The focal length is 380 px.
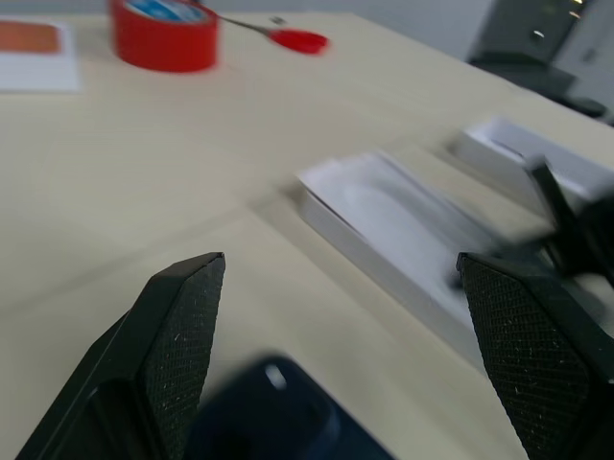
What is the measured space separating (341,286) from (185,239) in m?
0.09

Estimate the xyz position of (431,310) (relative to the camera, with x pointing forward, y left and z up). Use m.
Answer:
(0.202, -0.066, -0.042)

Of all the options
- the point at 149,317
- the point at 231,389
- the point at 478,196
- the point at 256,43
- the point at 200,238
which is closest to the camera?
the point at 149,317

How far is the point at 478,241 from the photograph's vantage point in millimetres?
263

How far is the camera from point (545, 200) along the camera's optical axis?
8.90 inches

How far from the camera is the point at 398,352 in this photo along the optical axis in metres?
0.19

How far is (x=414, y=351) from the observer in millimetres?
191

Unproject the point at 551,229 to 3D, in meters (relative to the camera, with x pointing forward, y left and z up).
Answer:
(0.228, -0.148, 0.002)

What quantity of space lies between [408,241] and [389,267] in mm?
43

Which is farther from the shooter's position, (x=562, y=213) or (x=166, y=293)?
(x=562, y=213)

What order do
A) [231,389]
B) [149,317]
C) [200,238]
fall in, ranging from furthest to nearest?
[200,238] → [231,389] → [149,317]

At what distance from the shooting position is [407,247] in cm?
24.4

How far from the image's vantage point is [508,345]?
77 mm

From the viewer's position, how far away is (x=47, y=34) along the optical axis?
358mm

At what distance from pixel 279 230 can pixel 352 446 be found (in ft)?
0.43

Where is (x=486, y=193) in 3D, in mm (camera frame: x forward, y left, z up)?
(334, -160, 35)

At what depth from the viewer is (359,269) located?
22.7 cm

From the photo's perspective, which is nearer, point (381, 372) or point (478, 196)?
point (381, 372)

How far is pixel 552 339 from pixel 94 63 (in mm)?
410

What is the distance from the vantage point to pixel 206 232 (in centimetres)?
21.7

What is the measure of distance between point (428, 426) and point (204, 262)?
0.413 ft

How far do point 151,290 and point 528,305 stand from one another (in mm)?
72

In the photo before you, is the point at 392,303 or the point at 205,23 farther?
the point at 205,23
